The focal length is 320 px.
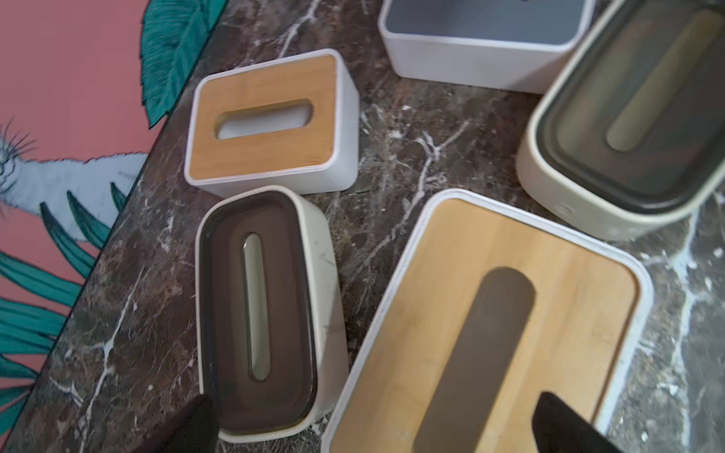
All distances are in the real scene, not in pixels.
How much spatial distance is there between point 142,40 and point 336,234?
0.369 meters

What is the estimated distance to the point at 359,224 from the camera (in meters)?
0.346

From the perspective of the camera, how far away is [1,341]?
16.66 inches

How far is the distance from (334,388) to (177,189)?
323mm

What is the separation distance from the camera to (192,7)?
1.577 feet

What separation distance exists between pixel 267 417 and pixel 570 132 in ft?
1.007

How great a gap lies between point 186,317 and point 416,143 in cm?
32.3

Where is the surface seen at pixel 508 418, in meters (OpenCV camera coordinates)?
(0.077, 0.095, 0.168)

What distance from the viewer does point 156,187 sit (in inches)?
17.54

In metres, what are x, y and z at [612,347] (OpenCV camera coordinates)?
(0.126, 0.057, 0.161)

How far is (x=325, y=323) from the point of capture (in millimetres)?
273

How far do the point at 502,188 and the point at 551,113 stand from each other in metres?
0.082

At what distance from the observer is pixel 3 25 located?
337mm

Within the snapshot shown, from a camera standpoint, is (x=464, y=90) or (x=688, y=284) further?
(x=464, y=90)

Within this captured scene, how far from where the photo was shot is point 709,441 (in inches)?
8.86

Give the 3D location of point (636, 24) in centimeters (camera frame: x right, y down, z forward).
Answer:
(20.3, -14.0, 23.5)

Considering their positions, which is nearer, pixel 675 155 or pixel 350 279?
pixel 675 155

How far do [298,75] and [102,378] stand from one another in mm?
415

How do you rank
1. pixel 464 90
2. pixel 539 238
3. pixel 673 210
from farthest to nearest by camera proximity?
pixel 464 90, pixel 673 210, pixel 539 238

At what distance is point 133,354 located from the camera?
0.400 m

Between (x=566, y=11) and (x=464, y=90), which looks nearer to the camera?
(x=566, y=11)

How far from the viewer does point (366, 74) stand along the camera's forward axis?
38.3cm

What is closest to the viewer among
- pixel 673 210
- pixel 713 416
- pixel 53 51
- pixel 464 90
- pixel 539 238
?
pixel 539 238
